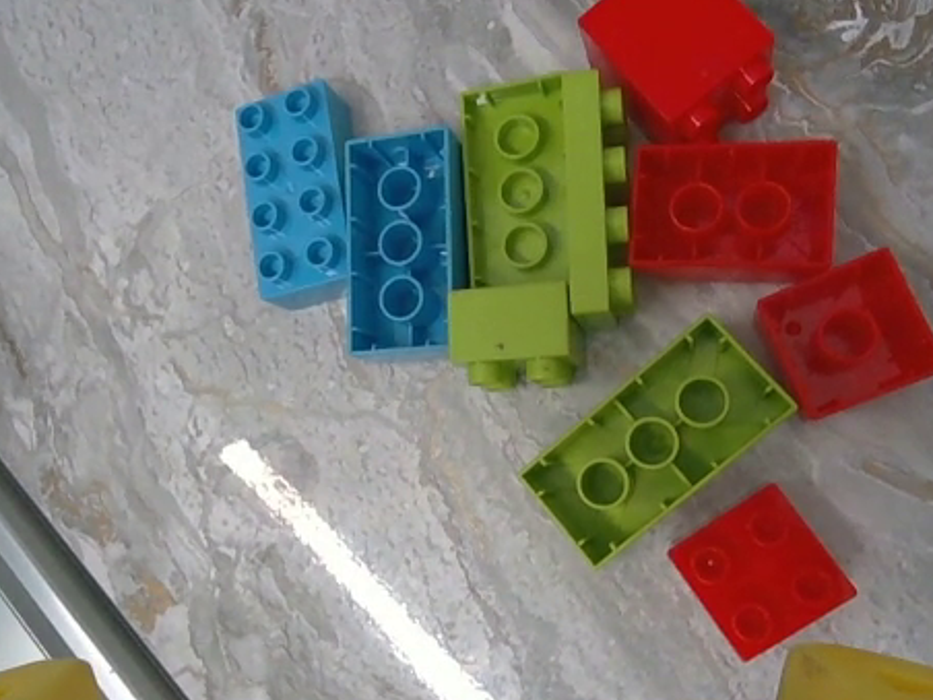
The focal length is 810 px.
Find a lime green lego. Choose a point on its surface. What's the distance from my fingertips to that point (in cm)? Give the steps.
Where the fingertips would meet: pixel (439, 690), depth ≈ 9.3 cm
Lime green lego: pixel (700, 403), depth ≈ 20.3 cm
Ahead = object depth - fingertip depth = 20.3 - 9.3 = 11.0 cm
Right of the fingertips ≈ 6.7 cm
Down from the fingertips ≈ -3.1 cm
Straight-line distance = √(ahead² + right² + down²) = √(11.0² + 6.7² + (-3.1)²) = 13.2 cm
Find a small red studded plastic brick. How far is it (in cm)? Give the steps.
Position in the image: (754, 564)
Opposite edges: (723, 516), (800, 628)
Apparent size = √((800 - 723)² + (628 - 516)²) = 136 px
True size ≈ 3.1 cm
Depth = focal length × true size / apparent size = 810 × 3.1 / 136 = 18.5 cm
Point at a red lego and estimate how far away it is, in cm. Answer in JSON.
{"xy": [671, 38], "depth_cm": 20.0}
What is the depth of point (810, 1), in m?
0.22
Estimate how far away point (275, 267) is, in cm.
24.4
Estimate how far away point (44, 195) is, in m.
0.30
